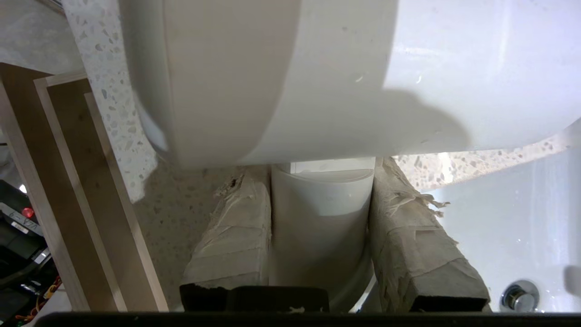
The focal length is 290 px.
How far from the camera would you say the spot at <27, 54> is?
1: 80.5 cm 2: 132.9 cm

1

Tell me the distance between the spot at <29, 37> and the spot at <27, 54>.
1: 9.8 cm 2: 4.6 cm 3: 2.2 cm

2

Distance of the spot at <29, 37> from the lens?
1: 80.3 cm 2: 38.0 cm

1

